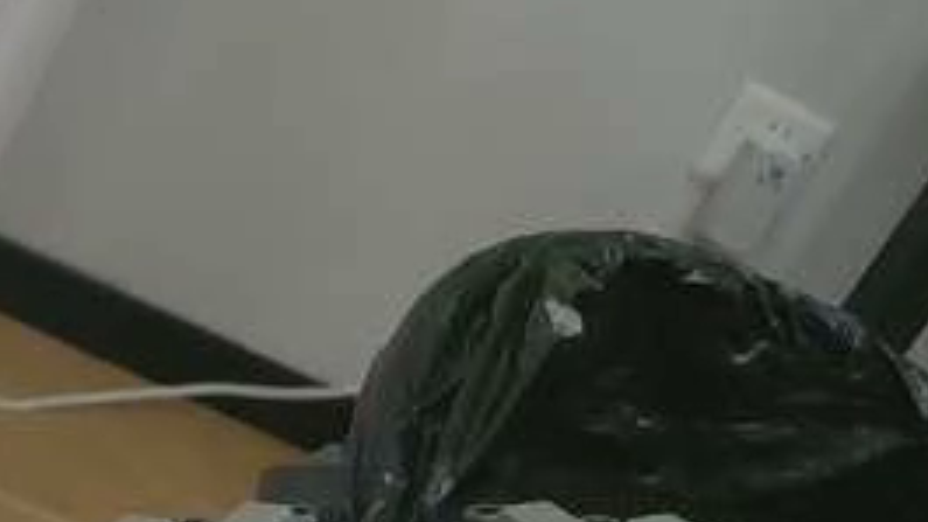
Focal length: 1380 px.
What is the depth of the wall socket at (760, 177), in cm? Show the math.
True size ≈ 7.4 cm
Opposite edges: (709, 144), (792, 198)
Size in the image = √((792 − 709)² + (198 − 144)²) = 99 px
Depth = focal length × true size ÷ size in the image = 1380 × 7.4 ÷ 99 = 103.2 cm
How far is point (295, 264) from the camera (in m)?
1.09
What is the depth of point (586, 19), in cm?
104.0
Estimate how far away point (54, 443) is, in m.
0.97
